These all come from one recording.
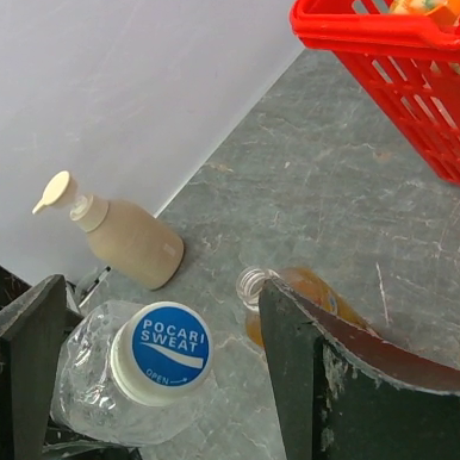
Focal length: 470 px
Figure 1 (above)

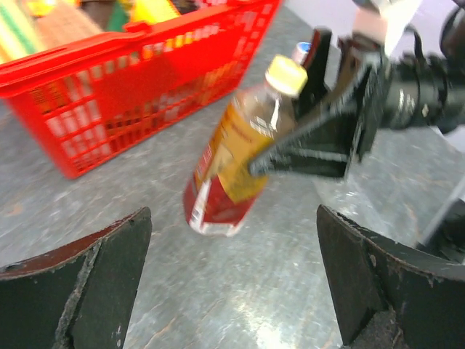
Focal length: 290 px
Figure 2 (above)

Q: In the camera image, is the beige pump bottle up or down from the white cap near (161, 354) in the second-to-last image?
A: Up.
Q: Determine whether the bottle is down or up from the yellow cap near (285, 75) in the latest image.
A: Down.
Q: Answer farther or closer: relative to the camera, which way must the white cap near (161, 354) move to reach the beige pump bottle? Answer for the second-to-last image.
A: Farther.
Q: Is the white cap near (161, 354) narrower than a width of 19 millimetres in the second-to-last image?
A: No.
